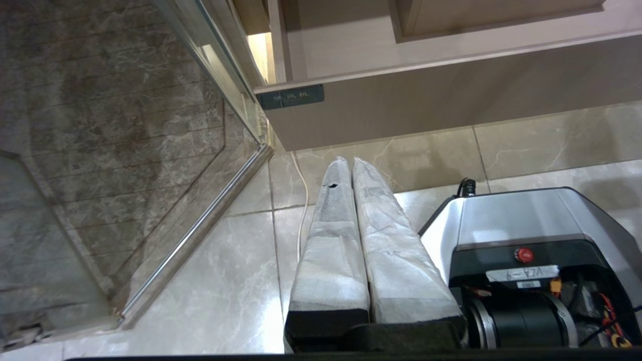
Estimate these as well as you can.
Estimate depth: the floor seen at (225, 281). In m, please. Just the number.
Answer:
0.817
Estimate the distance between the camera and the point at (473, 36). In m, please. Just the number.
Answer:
0.670
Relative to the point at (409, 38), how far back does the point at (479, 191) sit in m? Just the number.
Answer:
0.171
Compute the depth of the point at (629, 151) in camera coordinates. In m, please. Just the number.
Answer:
0.843
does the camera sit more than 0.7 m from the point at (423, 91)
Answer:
Nope.
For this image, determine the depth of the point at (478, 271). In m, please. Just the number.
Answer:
0.575
